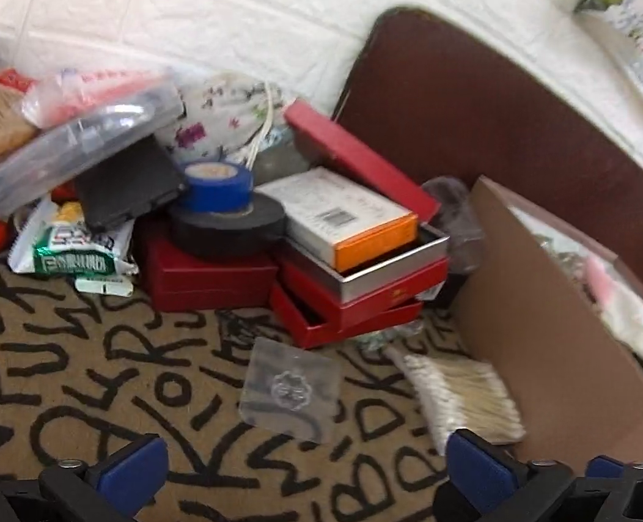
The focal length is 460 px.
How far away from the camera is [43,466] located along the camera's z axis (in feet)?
0.512

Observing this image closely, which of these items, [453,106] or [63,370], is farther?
[453,106]

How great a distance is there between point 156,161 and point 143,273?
0.246ft

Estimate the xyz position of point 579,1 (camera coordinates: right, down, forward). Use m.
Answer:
(0.270, -0.287, 0.371)

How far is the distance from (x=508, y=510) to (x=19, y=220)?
308 mm

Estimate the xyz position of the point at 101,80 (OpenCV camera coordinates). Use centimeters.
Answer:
(-15.2, -13.3, 28.1)

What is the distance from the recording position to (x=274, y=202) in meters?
0.319

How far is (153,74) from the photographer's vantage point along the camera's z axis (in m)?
0.313

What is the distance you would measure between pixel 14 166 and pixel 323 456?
255 mm

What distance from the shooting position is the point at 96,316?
0.243 meters

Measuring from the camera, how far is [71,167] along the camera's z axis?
0.263 metres

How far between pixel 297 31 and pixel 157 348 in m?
0.309

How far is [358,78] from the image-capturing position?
1.331 ft

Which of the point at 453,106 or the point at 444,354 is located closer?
the point at 444,354

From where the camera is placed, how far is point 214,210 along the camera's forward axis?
288 millimetres

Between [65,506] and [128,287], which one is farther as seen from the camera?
[128,287]

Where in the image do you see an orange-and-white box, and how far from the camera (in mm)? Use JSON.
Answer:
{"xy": [342, 217], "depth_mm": 305}

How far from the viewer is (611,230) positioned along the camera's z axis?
0.518 meters

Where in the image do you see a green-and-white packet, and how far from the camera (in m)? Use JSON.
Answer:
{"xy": [71, 252], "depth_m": 0.246}

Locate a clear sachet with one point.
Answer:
(291, 387)
